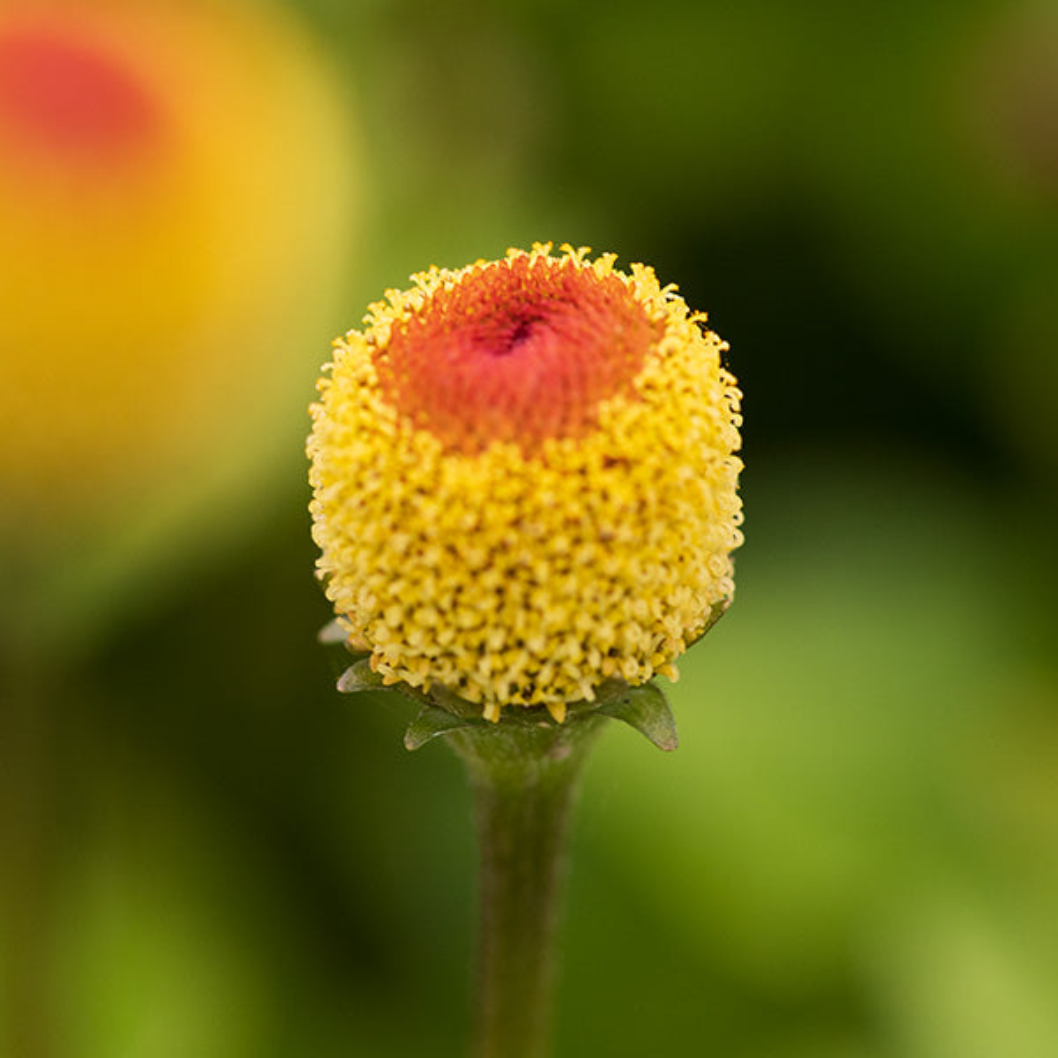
measured depth of the red center of flower seen at (517, 355) ... 10.0 cm
3D distance between the red center of flower seen at (517, 355) and the surface at (365, 450) ... 0.7 cm
the leaf seen at (644, 713) observed depth ... 10.7 cm
the surface at (632, 609) camera depth ... 10.1 cm
viewer distance to the surface at (651, 476) ... 9.9 cm
range to the surface at (365, 450) ... 10.0 cm
